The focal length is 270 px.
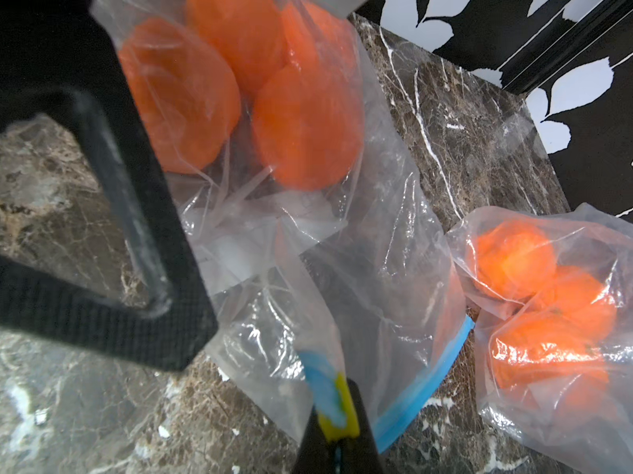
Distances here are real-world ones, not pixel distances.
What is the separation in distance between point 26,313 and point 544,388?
0.28 meters

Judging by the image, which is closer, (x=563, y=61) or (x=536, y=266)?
(x=536, y=266)

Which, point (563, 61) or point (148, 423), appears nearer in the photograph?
point (148, 423)

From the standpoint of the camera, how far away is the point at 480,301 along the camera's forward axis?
23.6 centimetres

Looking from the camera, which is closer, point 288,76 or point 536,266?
point 288,76

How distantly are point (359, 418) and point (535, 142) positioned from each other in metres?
0.57

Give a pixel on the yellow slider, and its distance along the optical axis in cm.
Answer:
[347, 408], 7.6 cm

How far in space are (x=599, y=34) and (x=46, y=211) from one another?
2.433 feet

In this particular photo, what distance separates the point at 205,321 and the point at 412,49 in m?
0.44

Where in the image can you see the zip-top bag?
[328, 254]

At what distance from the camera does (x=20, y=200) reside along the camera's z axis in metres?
0.15

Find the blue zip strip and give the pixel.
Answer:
[423, 389]

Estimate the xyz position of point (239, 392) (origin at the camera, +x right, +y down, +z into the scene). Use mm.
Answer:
(-44, 84, 154)

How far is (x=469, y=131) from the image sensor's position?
0.37 meters

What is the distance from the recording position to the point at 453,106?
0.37m

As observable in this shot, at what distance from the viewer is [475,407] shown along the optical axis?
212 mm

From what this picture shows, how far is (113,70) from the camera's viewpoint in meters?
0.07

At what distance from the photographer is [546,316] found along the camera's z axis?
0.21 m

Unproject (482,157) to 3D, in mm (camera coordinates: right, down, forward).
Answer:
(231, -104, 357)

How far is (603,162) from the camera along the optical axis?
0.41 m
